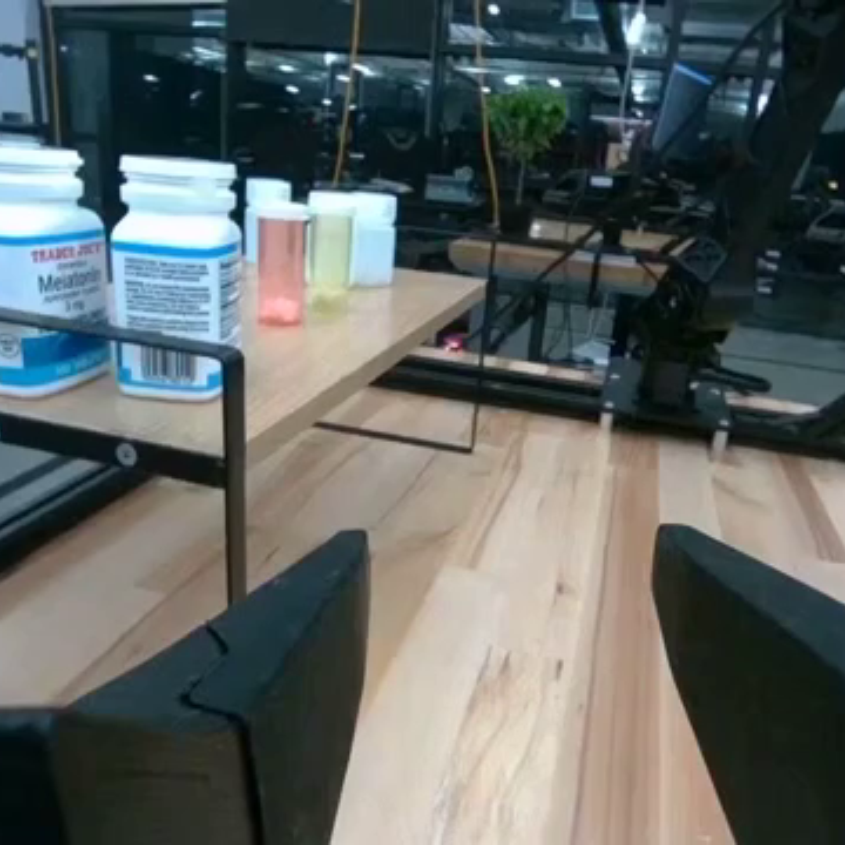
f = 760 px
Must the jaws be moved left so they line up with the small bottle at (280, 214)? (yes/no)
Answer: yes
Ignoring left-right and up-down, how far ahead of the fingers along the gripper's pointing direction is the small bottle at (280, 214)?
Answer: Close to 11.8 inches.
